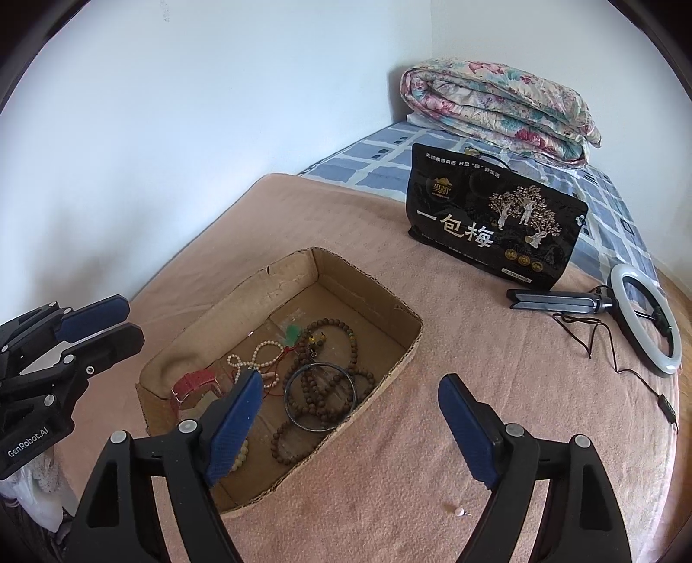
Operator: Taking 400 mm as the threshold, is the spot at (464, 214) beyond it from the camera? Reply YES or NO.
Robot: NO
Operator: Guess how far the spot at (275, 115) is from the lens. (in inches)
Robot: 18.3
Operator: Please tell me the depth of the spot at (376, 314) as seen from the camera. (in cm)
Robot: 28.5
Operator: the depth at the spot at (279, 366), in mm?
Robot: 274
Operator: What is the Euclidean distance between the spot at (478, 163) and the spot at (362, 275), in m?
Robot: 0.195
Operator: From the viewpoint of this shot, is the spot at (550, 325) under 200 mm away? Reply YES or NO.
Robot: NO
